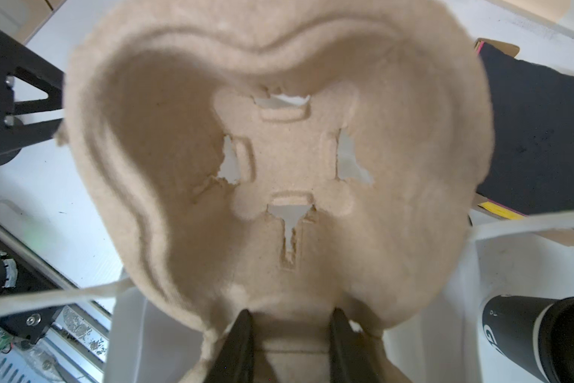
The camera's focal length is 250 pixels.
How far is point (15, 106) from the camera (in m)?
0.17
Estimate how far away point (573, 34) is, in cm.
42.6
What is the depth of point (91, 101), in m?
0.06
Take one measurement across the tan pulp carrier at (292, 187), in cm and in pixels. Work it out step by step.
True span ~ 10.3 cm
Endpoints: (85, 187), (475, 187)
Apparent span = 475 - 85 = 390 px
